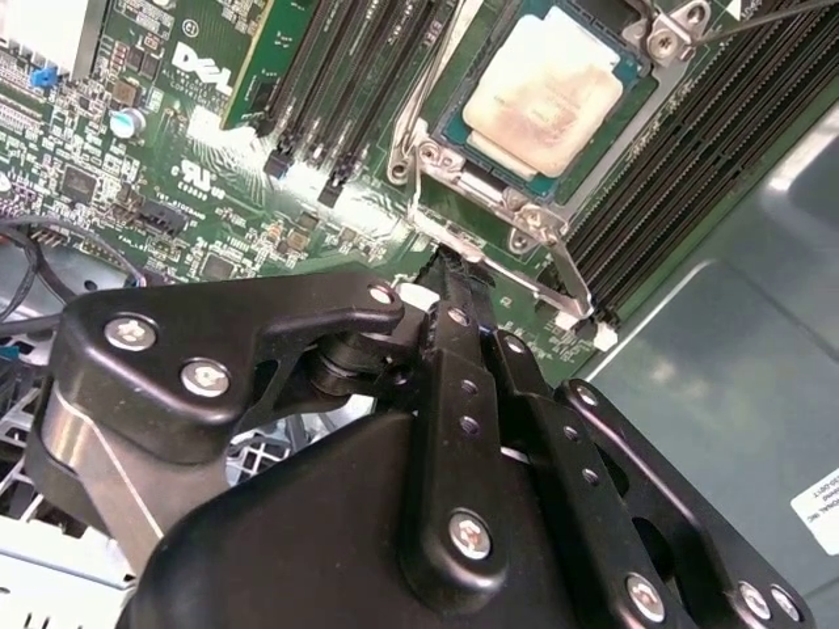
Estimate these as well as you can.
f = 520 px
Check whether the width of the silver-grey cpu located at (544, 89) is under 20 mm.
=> no
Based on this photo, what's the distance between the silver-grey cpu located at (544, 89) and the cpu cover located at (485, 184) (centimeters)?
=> roughly 3.7 cm
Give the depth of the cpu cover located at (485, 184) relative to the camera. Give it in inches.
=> roughly 7.5 in
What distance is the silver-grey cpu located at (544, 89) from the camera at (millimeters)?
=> roughly 170 mm
